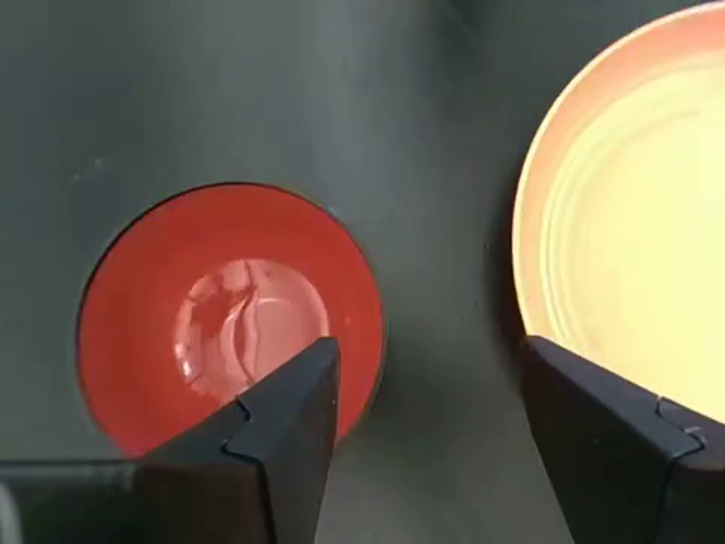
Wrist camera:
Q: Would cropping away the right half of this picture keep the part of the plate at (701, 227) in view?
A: no
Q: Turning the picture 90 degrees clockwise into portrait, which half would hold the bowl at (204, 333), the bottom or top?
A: top
